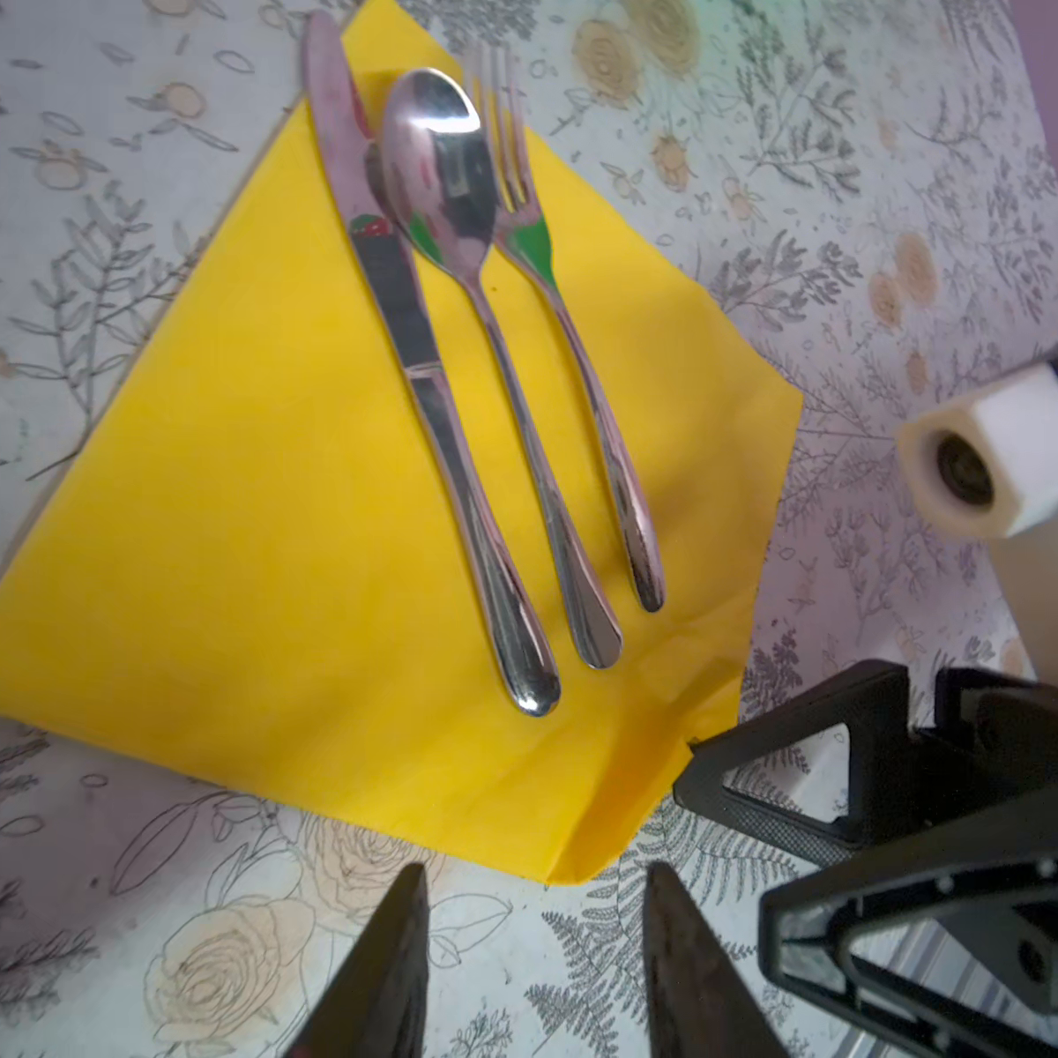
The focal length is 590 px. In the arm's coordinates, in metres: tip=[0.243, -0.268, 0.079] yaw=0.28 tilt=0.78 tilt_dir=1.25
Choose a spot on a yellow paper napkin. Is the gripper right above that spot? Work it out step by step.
Yellow paper napkin: pixel (268, 549)
Spot straight below the gripper: (404, 804)
Offset right in the picture ≈ -0.036 m
Offset up in the picture ≈ 0.060 m
Picture right, in the arm's axes = (cos(yaw), sin(yaw)) = (cos(0.28), sin(0.28)) = (0.961, 0.276)
Picture up, in the arm's axes = (-sin(yaw), cos(yaw)) = (-0.276, 0.961)
Move = offset right × picture right + offset up × picture up = -0.036 × (0.961, 0.276) + 0.060 × (-0.276, 0.961) = (-0.051, 0.048) m
Goal = tip + move = (0.243, -0.268) + (-0.051, 0.048) = (0.192, -0.220) m
Length of the move = √((-0.051)² + 0.048²) = 0.070 m
Lined up (within 0.02 m)? 0.070 ≥ 0.02, so no
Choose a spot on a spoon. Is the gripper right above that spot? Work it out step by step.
Spoon: pixel (451, 183)
Spot straight below the gripper: (404, 804)
Offset right in the picture ≈ 0.001 m
Offset up in the picture ≈ 0.154 m
Picture right, in the arm's axes = (cos(yaw), sin(yaw)) = (cos(0.28), sin(0.28)) = (0.961, 0.276)
Picture up, in the arm's axes = (-sin(yaw), cos(yaw)) = (-0.276, 0.961)
Move = offset right × picture right + offset up × picture up = 0.001 × (0.961, 0.276) + 0.154 × (-0.276, 0.961) = (-0.042, 0.148) m
Goal = tip + move = (0.243, -0.268) + (-0.042, 0.148) = (0.201, -0.120) m
Length of the move = √((-0.042)² + 0.148²) = 0.154 m
Lined up (within 0.02 m)? 0.154 ≥ 0.02, so no
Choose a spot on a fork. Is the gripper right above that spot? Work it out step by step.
Fork: pixel (570, 338)
Spot straight below the gripper: (404, 804)
Offset right in the picture ≈ 0.045 m
Offset up in the picture ≈ 0.128 m
Picture right, in the arm's axes = (cos(yaw), sin(yaw)) = (cos(0.28), sin(0.28)) = (0.961, 0.276)
Picture up, in the arm's axes = (-sin(yaw), cos(yaw)) = (-0.276, 0.961)
Move = offset right × picture right + offset up × picture up = 0.045 × (0.961, 0.276) + 0.128 × (-0.276, 0.961) = (0.008, 0.135) m
Goal = tip + move = (0.243, -0.268) + (0.008, 0.135) = (0.251, -0.133) m
Length of the move = √(0.008² + 0.135²) = 0.135 m
Lined up (within 0.02 m)? 0.135 ≥ 0.02, so no
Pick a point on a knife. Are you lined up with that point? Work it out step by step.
Knife: pixel (416, 367)
Spot straight below the gripper: (404, 804)
Offset right in the picture ≈ -0.002 m
Offset up in the picture ≈ 0.110 m
Picture right, in the arm's axes = (cos(yaw), sin(yaw)) = (cos(0.28), sin(0.28)) = (0.961, 0.276)
Picture up, in the arm's axes = (-sin(yaw), cos(yaw)) = (-0.276, 0.961)
Move = offset right × picture right + offset up × picture up = -0.002 × (0.961, 0.276) + 0.110 × (-0.276, 0.961) = (-0.032, 0.105) m
Goal = tip + move = (0.243, -0.268) + (-0.032, 0.105) = (0.211, -0.163) m
Length of the move = √((-0.032)² + 0.105²) = 0.110 m
Lined up (within 0.02 m)? 0.110 ≥ 0.02, so no
